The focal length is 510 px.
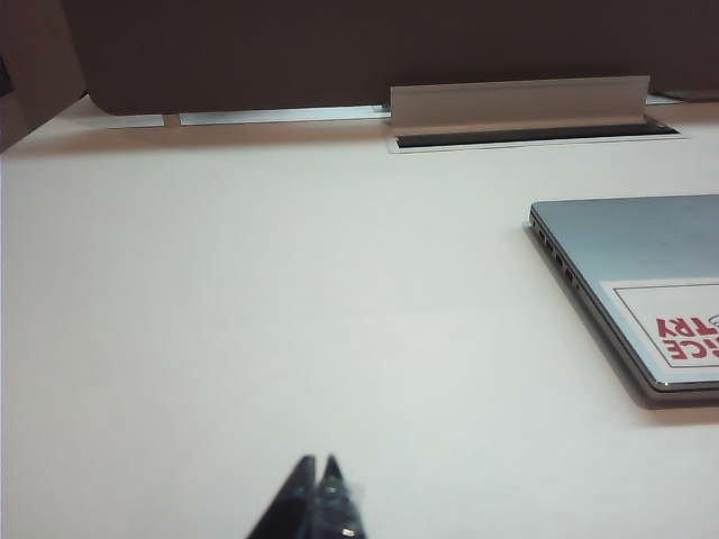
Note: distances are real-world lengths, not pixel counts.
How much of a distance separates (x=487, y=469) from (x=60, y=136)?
2.548ft

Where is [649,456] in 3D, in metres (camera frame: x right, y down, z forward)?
(0.142, 0.094, 0.259)

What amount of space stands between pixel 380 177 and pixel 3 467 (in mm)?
428

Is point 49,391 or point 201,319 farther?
point 201,319

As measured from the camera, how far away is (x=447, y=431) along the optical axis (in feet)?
0.908

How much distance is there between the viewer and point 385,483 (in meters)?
0.252

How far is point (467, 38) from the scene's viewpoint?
71.3cm

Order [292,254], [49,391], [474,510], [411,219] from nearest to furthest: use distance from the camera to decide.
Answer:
1. [474,510]
2. [49,391]
3. [292,254]
4. [411,219]

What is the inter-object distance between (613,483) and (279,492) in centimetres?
16.2

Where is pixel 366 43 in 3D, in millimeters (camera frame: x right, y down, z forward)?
(-3, -316, 711)

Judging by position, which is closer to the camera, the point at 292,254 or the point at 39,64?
the point at 292,254

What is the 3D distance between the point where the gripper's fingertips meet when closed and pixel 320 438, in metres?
0.190

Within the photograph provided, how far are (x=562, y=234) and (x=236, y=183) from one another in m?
0.357

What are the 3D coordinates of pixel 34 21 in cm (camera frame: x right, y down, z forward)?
(-84.8, -63.1, 128.7)

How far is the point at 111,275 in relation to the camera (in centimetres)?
42.3

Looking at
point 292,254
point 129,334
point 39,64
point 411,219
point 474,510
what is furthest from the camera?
point 39,64

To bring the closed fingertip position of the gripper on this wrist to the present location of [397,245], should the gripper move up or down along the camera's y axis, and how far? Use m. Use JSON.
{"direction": "up", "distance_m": 0.060}

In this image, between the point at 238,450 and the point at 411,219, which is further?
the point at 411,219

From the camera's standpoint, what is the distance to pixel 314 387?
30.8 centimetres

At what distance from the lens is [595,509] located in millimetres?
237

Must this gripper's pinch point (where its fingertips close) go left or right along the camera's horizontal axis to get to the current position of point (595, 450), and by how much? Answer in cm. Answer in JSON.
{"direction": "right", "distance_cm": 12.6}

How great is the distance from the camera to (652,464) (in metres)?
0.255

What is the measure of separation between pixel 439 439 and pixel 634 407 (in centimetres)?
11.2

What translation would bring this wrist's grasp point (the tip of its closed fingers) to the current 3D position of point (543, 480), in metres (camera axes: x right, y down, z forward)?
(0.094, 0.064, 0.156)

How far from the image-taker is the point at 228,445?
0.902ft

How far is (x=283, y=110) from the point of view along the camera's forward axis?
0.761 metres

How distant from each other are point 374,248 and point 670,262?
0.226 meters
